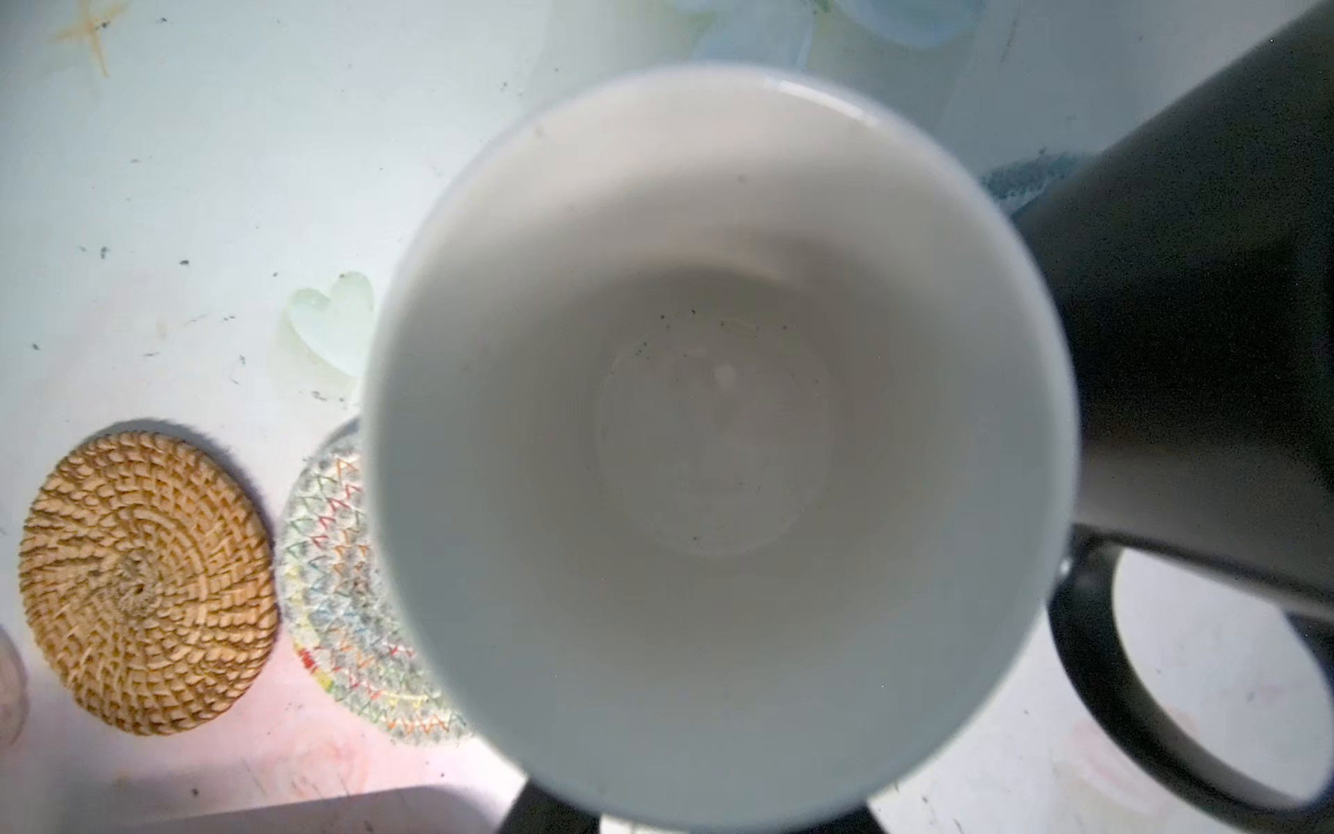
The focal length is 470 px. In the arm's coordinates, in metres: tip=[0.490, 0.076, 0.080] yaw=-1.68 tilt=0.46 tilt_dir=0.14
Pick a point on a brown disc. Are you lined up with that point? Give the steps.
Brown disc: pixel (146, 577)
Spot straight below the gripper: (697, 588)
Error right in the image ≈ -0.212 m
Error up in the image ≈ -0.005 m, ignoring height (the point only appears above the landing spot because of the viewpoint)
Image right, in the arm's axes = (cos(yaw), sin(yaw)) = (cos(-1.68), sin(-1.68)) = (-0.109, -0.994)
Image up, in the arm's axes = (-sin(yaw), cos(yaw)) = (0.994, -0.109)
Move = error right × image right + error up × image up = -0.212 × (-0.109, -0.994) + (-0.005) × (0.994, -0.109) = (0.018, 0.211) m
Target = tip + move = (0.490, 0.076) + (0.018, 0.211) = (0.508, 0.287) m
Distance to move = √(0.018² + 0.211²) = 0.212 m
Lined up (within 0.02 m)? 0.212 ≥ 0.02, so no
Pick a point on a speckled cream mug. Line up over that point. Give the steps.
Speckled cream mug: pixel (720, 395)
Spot straight below the gripper: (697, 588)
Error right in the image ≈ 0.006 m
Error up in the image ≈ 0.060 m
Image right, in the arm's axes = (cos(yaw), sin(yaw)) = (cos(-1.68), sin(-1.68)) = (-0.109, -0.994)
Image up, in the arm's axes = (-sin(yaw), cos(yaw)) = (0.994, -0.109)
Move = error right × image right + error up × image up = 0.006 × (-0.109, -0.994) + 0.060 × (0.994, -0.109) = (0.059, -0.013) m
Target = tip + move = (0.490, 0.076) + (0.059, -0.013) = (0.549, 0.063) m
Distance to move = √(0.059² + (-0.013)²) = 0.060 m
Lined up to begin with (within 0.02 m)? 0.060 ≥ 0.02, so no
